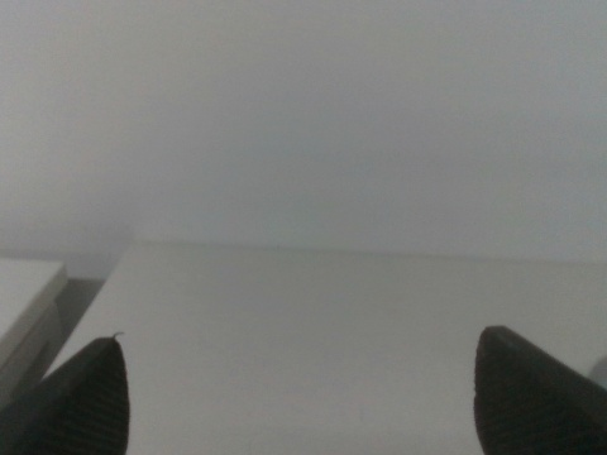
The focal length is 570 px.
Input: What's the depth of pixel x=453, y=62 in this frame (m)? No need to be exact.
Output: 0.58 meters
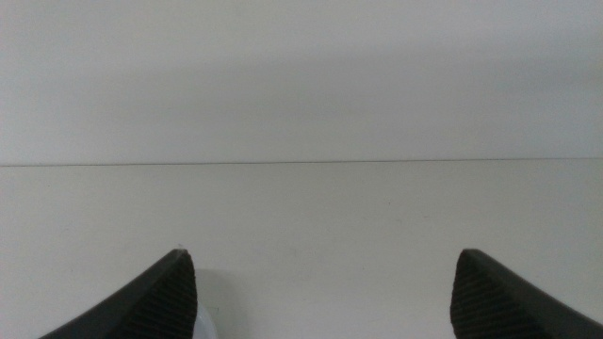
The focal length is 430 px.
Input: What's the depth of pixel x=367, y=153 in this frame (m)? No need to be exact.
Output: 0.59 meters
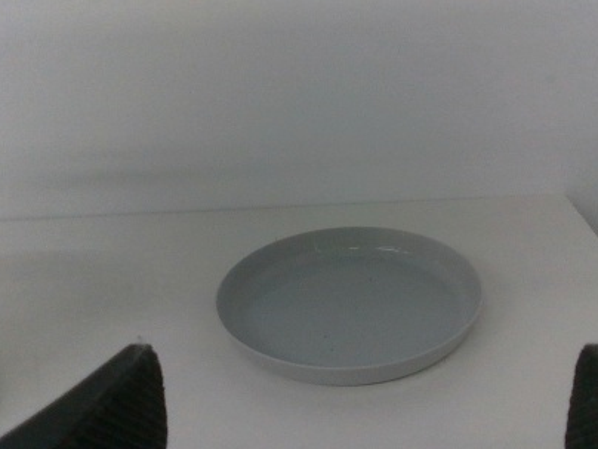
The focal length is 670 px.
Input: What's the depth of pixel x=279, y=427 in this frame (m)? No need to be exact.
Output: 0.39 meters
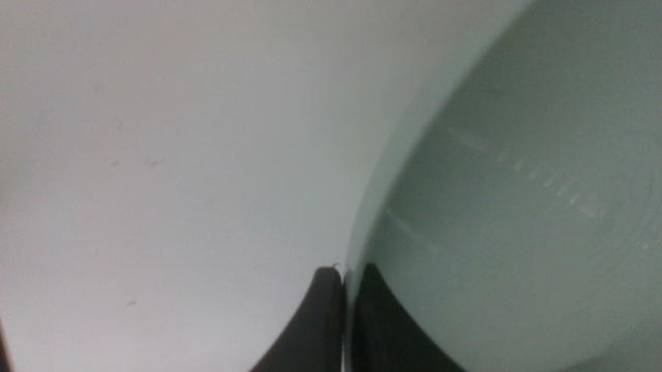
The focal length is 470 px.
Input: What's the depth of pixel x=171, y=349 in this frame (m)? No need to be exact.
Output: 0.20 meters
